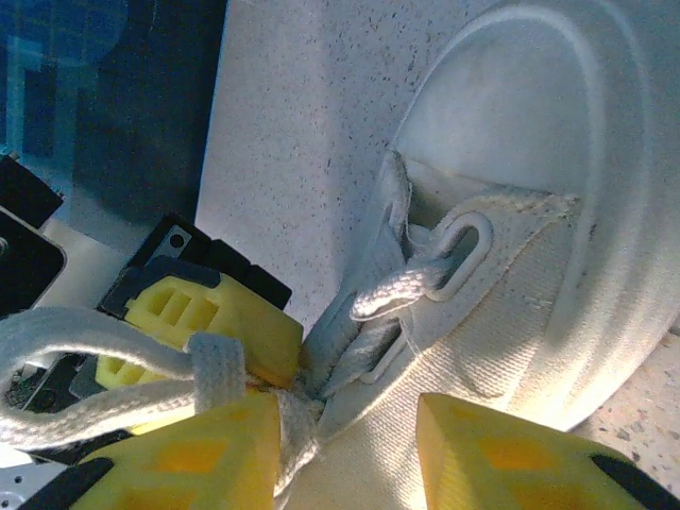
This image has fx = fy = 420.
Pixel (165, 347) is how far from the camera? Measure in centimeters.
9.2 cm.
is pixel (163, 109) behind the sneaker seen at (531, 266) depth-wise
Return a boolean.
True
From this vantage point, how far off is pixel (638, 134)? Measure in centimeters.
8.2 cm.
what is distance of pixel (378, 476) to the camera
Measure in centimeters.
10.9 cm.
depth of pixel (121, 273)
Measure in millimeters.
169 mm.
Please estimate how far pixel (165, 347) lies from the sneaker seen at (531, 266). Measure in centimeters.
8.2 cm.
